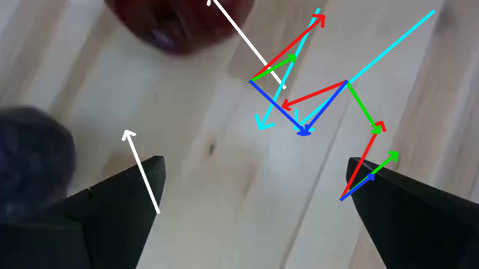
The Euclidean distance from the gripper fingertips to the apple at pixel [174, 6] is 0.079 metres.
